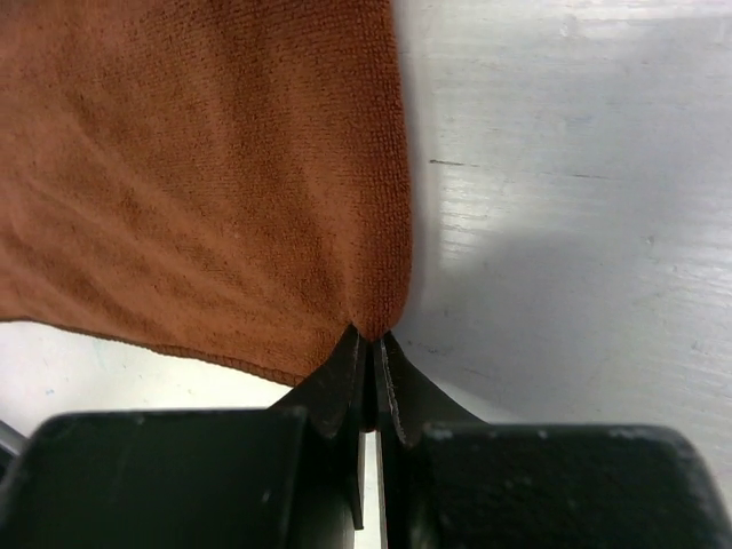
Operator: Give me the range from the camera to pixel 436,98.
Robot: Estimated at 4.5 in.
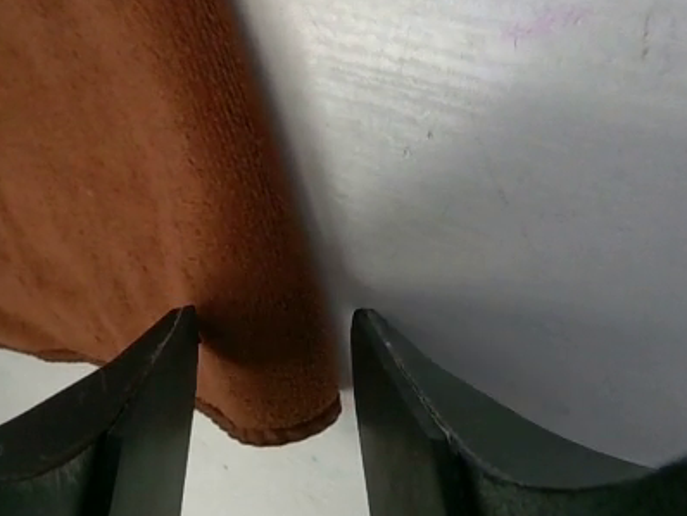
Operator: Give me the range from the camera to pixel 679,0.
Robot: Estimated at 3.7 in.
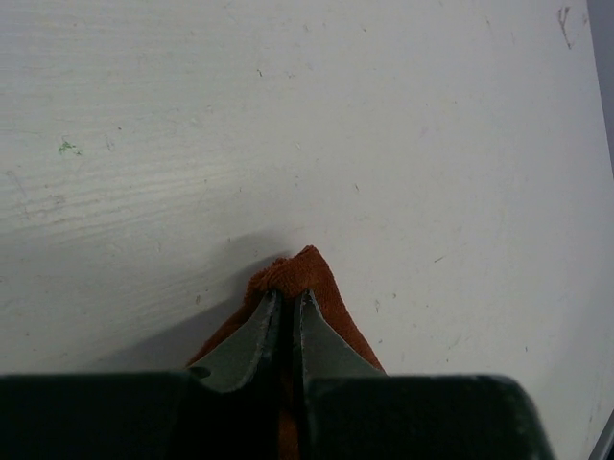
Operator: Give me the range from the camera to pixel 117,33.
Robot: Estimated at 5.3 in.
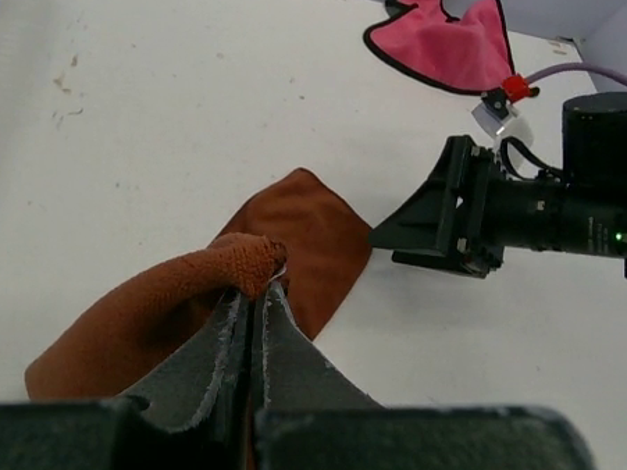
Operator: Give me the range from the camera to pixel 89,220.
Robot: Estimated at 18.6 in.
